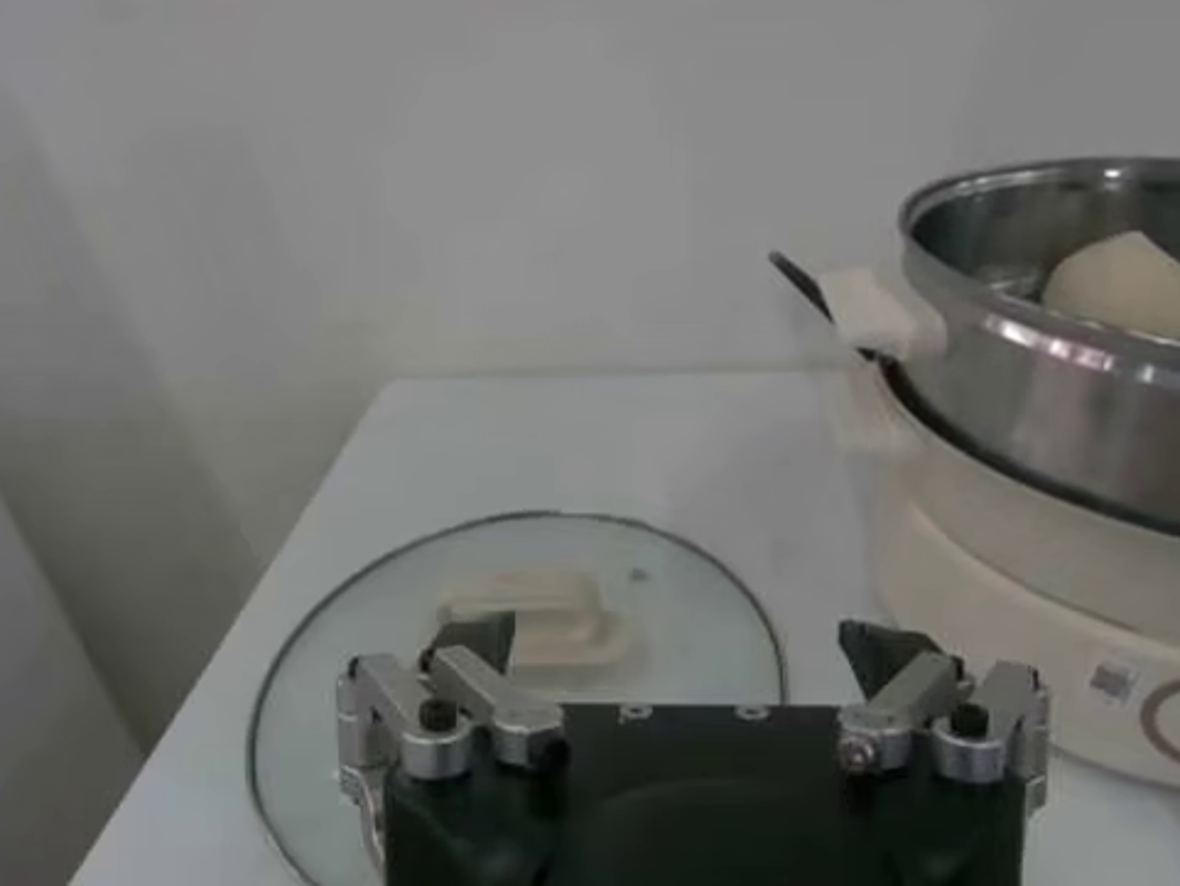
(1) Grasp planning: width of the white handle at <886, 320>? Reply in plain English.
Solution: Width-wise, the white handle at <886, 320> comes in at 4.2 centimeters.
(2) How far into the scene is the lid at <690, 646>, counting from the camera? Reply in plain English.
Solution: The lid at <690, 646> is at a depth of 46.4 centimeters.
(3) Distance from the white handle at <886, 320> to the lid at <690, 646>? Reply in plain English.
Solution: The direct distance between the lid at <690, 646> and the white handle at <886, 320> works out to 21.3 centimeters.
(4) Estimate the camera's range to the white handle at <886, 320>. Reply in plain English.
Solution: The z-distance from the camera to the white handle at <886, 320> is 37.7 centimeters.
